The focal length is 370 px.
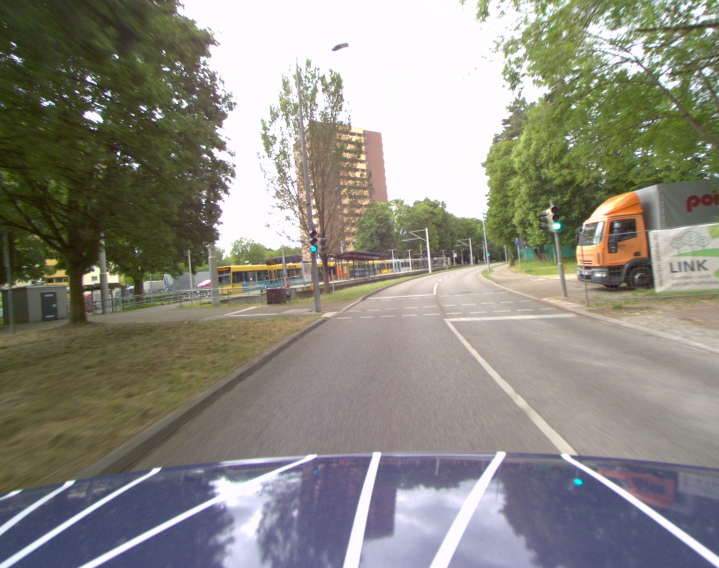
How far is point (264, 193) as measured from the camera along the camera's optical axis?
22187 millimetres

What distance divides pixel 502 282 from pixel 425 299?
7295 mm

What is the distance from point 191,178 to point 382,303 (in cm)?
904

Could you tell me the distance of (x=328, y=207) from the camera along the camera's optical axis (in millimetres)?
22281

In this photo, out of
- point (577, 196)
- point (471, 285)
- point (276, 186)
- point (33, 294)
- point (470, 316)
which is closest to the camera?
point (470, 316)

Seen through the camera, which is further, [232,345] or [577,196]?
[577,196]

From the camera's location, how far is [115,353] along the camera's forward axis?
7.92 meters

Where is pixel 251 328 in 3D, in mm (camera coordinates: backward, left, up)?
(-10879, 3091, -1280)

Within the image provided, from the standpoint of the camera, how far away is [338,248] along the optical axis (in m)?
21.9

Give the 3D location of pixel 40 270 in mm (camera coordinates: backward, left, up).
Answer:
(-17918, 14805, 655)

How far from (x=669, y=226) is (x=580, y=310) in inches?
187

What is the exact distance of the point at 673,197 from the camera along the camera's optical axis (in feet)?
36.6

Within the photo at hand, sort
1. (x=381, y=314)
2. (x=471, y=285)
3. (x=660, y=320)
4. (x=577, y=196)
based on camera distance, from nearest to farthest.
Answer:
1. (x=660, y=320)
2. (x=381, y=314)
3. (x=471, y=285)
4. (x=577, y=196)

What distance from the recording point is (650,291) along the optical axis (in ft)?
37.2

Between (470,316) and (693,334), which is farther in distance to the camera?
(470,316)

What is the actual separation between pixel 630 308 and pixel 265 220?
1775cm

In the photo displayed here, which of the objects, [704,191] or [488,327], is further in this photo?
[704,191]

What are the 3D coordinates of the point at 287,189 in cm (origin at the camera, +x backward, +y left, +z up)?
(-2161, 420, 558)

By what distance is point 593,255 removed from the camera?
1246 cm

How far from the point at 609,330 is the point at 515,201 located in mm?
29199

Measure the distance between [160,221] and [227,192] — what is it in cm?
864

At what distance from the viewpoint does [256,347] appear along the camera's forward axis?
790 centimetres

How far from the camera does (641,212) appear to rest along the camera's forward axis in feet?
38.2
